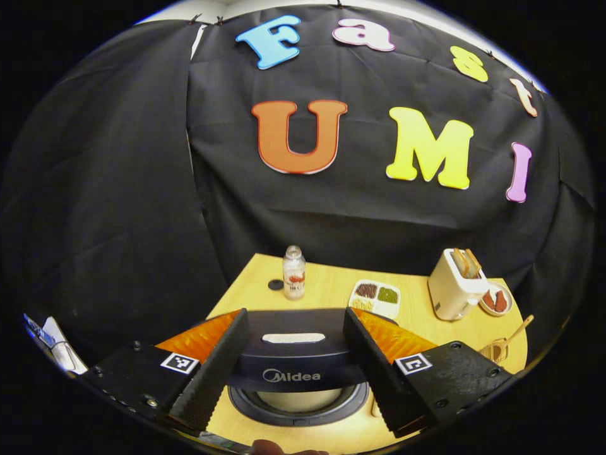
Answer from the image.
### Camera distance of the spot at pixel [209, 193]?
0.727 m from the camera.

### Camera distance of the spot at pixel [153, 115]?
0.417 m from the camera.

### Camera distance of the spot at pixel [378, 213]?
0.665 m from the camera.

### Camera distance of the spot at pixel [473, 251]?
0.610 m from the camera.

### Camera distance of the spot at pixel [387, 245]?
0.712 m from the camera.

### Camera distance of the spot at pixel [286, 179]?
0.669 m from the camera.

